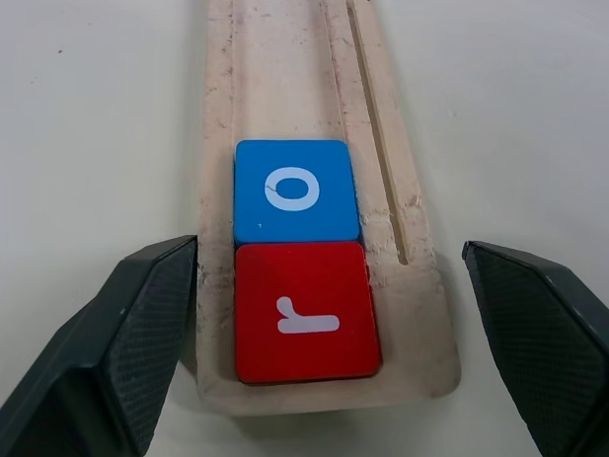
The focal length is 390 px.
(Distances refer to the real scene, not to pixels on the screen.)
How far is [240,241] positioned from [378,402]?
4.8 cm

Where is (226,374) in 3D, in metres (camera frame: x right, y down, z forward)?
(-0.017, 0.032, 0.084)

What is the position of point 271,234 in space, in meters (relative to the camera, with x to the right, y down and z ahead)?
(-0.008, 0.001, 0.094)

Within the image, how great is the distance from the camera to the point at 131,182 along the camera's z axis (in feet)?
0.389

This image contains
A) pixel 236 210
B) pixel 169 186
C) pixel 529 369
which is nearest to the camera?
pixel 529 369

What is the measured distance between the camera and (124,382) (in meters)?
0.061

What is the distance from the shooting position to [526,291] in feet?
0.246

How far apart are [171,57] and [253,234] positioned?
90mm

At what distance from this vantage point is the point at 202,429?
9.4 cm

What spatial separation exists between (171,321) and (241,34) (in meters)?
0.103

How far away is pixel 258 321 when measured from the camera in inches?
3.33

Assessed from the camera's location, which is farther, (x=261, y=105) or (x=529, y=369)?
(x=261, y=105)

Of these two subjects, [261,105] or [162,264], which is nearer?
[162,264]

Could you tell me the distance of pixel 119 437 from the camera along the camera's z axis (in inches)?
2.47

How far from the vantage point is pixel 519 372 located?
0.250 ft

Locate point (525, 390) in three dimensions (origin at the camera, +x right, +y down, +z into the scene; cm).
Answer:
(4.3, 3.2, 7.5)

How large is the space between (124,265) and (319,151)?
58 millimetres

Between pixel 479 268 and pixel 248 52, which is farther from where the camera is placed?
pixel 248 52

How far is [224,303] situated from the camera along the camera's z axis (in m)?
0.091

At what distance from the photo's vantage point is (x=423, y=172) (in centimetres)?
13.1

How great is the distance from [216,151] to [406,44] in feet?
0.311

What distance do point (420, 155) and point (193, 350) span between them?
96 millimetres

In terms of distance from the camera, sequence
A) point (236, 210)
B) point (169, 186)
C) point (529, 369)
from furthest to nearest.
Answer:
1. point (169, 186)
2. point (236, 210)
3. point (529, 369)
